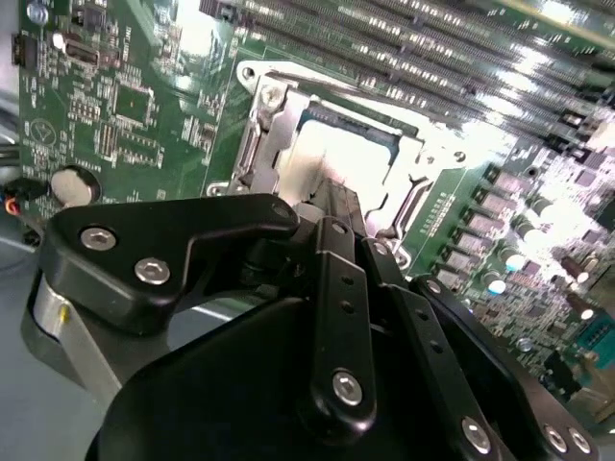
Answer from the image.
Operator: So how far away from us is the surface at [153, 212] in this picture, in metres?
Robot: It's roughly 0.086 metres from the lens.
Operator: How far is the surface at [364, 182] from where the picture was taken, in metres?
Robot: Somewhere near 0.163 metres.
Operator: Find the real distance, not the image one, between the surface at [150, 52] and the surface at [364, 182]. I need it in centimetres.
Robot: Around 10.3 centimetres, point to point.
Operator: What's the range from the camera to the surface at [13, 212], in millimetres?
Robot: The depth is 172 millimetres.
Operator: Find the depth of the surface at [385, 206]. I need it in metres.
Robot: Maybe 0.168 metres.
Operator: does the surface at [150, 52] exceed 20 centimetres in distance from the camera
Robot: no
